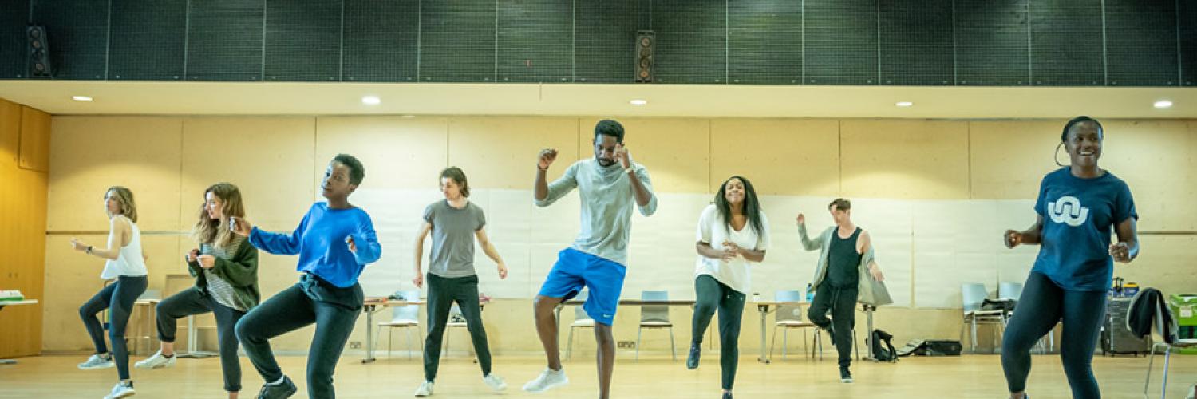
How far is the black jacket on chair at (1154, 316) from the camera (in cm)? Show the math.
Edges: (1147, 287), (1146, 337)
Actual size: about 27.5 cm
Apparent size = sqrt((1147 - 1146)^2 + (337 - 287)^2) = 50 px
Focal length: about 950 px
Depth = focal length * actual size / apparent size = 950 * 27.5 / 50 = 522.5 cm
